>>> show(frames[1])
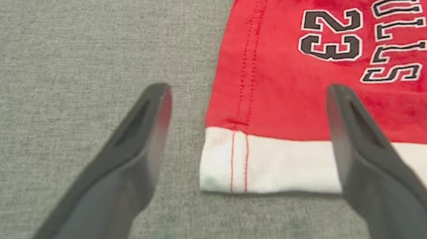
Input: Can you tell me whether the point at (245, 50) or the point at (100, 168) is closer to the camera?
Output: the point at (100, 168)
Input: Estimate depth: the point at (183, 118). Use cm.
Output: 16.3cm
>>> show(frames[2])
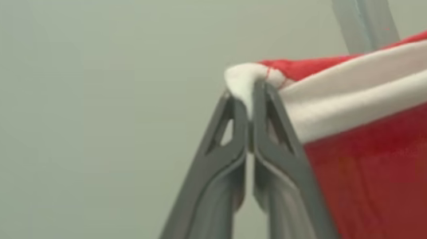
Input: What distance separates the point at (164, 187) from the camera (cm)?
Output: 42.5cm
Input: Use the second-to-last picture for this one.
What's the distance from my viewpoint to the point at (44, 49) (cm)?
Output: 18.5cm
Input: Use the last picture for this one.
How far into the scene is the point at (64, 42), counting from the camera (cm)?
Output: 38.4cm
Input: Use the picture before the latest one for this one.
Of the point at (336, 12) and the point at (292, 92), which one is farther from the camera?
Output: the point at (336, 12)
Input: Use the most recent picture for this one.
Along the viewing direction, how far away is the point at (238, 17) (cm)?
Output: 40.5cm
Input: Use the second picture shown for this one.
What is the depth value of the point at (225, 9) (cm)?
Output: 40.1cm
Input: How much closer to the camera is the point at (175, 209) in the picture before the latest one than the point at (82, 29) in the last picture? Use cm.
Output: 24.3cm
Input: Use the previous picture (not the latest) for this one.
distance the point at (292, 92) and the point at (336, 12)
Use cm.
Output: 5.9cm
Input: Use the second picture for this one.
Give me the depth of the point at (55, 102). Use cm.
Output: 39.2cm
